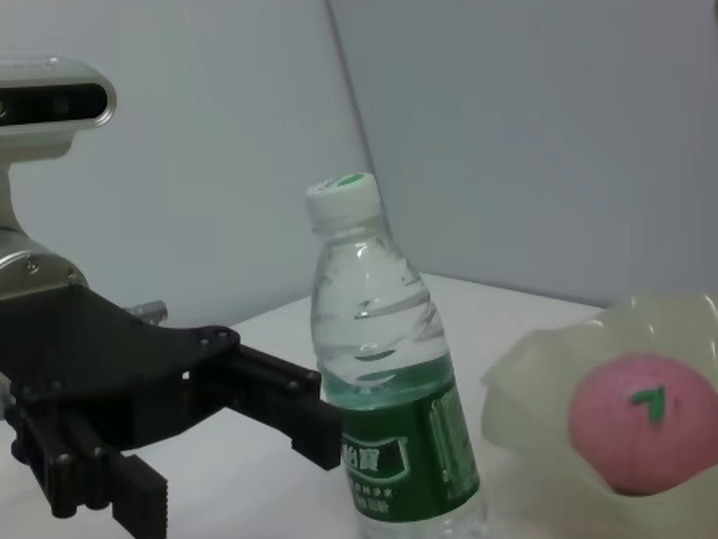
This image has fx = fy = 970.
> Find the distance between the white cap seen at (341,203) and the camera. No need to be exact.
0.42 m
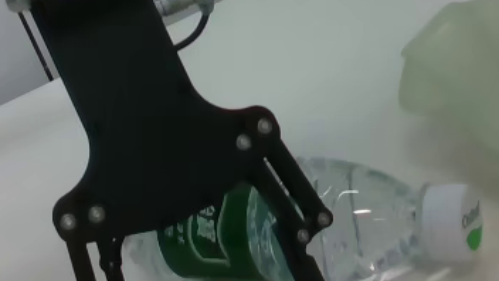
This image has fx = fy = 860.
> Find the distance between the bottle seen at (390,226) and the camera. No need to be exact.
0.38 m
